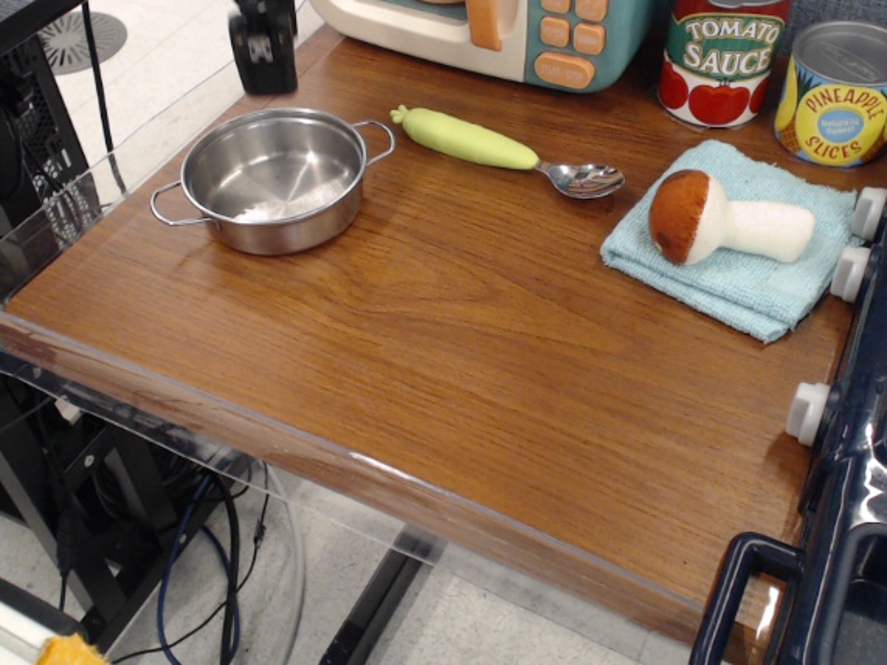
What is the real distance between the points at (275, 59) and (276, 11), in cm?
2.8
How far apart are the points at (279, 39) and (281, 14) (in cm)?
1.2
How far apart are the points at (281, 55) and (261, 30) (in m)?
0.021
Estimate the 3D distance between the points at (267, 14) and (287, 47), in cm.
2.0
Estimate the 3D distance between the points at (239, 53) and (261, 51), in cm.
1.6
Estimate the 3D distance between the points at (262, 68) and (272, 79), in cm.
0.8
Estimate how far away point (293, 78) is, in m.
0.481
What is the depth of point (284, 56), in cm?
46.6
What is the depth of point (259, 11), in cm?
44.0
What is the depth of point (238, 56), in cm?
46.2
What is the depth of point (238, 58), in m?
0.463
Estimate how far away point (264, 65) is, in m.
0.479
